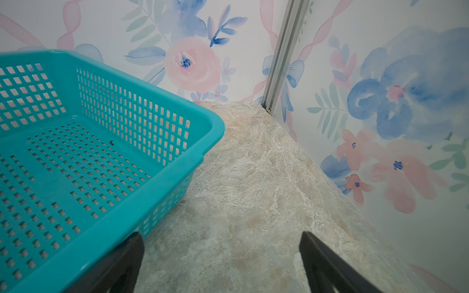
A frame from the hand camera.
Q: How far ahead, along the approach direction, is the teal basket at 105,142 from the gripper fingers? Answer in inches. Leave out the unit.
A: 7.3
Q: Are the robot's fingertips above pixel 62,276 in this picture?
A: yes
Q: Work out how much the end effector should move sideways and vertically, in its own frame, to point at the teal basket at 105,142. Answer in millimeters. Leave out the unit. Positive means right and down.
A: (-202, 30)
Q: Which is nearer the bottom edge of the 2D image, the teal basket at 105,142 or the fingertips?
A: the fingertips
